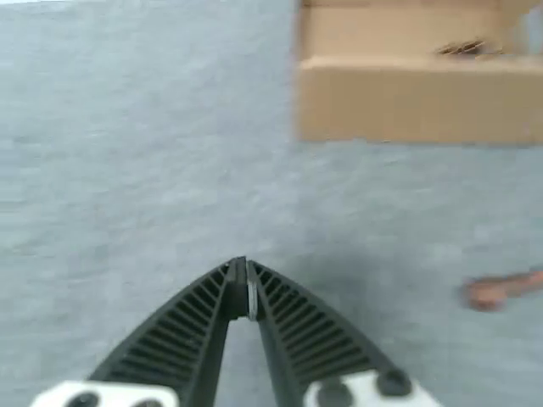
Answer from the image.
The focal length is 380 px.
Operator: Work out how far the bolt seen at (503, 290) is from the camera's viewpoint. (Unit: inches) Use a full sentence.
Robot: The bolt seen at (503, 290) is at a depth of 8 inches.
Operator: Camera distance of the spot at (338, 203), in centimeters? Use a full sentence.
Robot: Looking through the camera, the spot at (338, 203) is about 21 centimeters away.
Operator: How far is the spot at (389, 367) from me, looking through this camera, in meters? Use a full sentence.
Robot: From the lens, the spot at (389, 367) is about 0.08 meters away.
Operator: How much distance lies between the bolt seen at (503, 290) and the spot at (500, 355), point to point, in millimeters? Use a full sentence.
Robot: Going straight from the bolt seen at (503, 290) to the spot at (500, 355) covers 34 millimeters.
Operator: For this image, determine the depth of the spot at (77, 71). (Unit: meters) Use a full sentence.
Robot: Relative to the camera, the spot at (77, 71) sits at a depth of 0.23 meters.
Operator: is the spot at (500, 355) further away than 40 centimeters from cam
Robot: No
